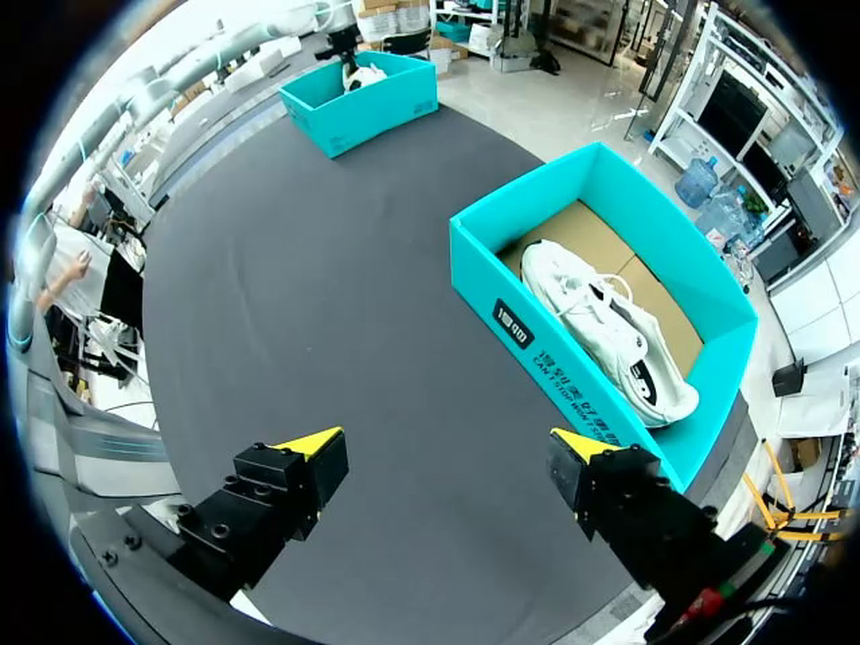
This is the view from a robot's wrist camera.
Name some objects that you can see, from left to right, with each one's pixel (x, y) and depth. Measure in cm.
white sneaker: [626, 341], 26.3 cm
teal cardboard box: [673, 253], 32.4 cm

